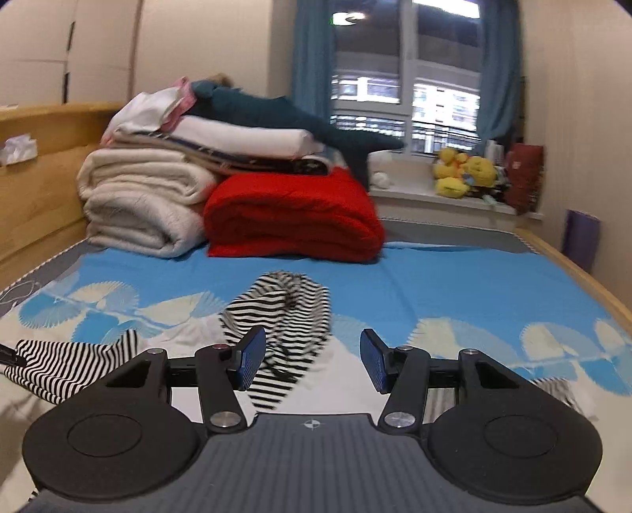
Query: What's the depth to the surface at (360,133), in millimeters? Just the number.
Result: 934
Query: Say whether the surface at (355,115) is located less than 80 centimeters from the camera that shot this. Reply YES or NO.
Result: NO
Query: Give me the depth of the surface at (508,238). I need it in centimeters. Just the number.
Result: 118.4
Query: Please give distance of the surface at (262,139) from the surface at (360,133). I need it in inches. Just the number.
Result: 13.0
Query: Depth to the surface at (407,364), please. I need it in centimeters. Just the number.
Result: 8.2
